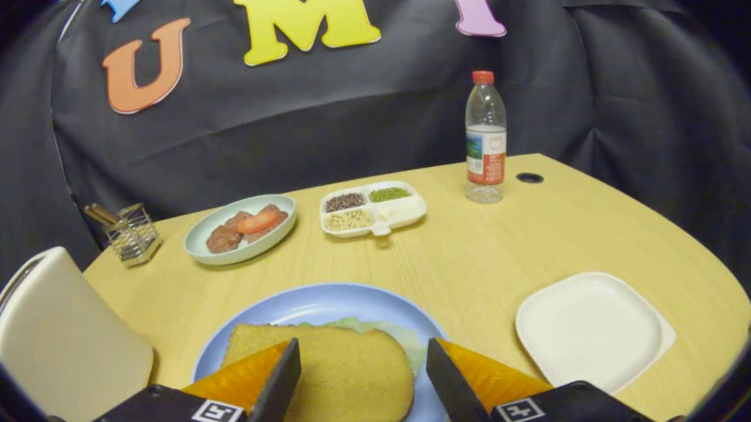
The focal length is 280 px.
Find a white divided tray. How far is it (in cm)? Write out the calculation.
Position in the image: (406, 211)
Edges: (320, 219), (425, 202)
Apparent size = sqrt((425 - 320)^2 + (219 - 202)^2) = 106 px
Real size: about 16.7 cm
Depth = focal length * real size / apparent size = 280 * 16.7 / 106 = 44.1 cm
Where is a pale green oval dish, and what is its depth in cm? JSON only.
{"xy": [198, 239], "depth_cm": 42.0}
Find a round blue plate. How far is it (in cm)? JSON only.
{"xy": [293, 313], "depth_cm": 24.5}
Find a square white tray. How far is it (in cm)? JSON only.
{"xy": [592, 330], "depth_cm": 16.3}
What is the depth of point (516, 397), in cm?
7.3
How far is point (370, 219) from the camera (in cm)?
40.8
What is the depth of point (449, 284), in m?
0.274
